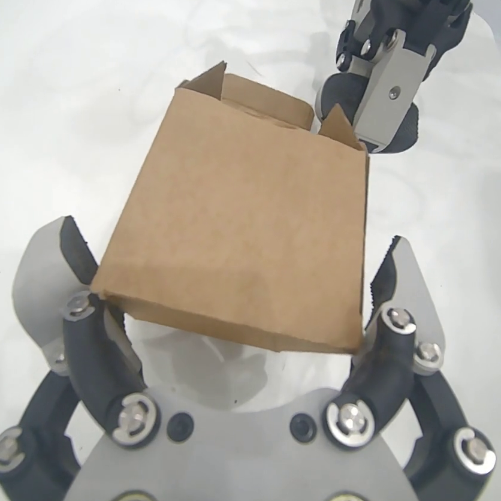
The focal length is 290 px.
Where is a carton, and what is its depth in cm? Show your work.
Pixel: (245, 217)
Edge pixels: (139, 173), (364, 267)
Size in the image = √((364 − 139)² + (267 − 173)²) = 244 px
Actual size ≈ 8.3 cm
Distance = focal length × actual size / size in the image = 290 × 8.3 / 244 = 9.9 cm
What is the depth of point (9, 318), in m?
0.134
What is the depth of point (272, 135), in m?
0.113
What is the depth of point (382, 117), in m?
0.139
